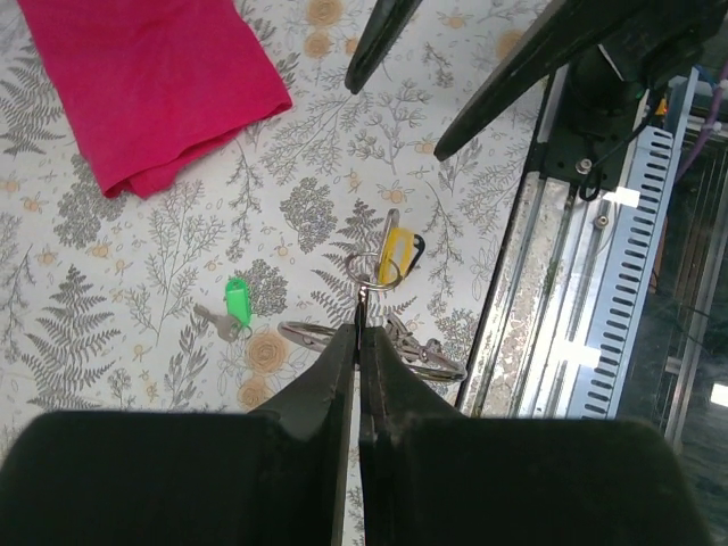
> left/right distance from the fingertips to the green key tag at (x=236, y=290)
12.1 cm left
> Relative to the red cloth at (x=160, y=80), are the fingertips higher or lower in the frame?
lower
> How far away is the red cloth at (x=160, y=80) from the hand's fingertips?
41.9 cm
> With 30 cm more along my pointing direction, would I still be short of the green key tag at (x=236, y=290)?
no
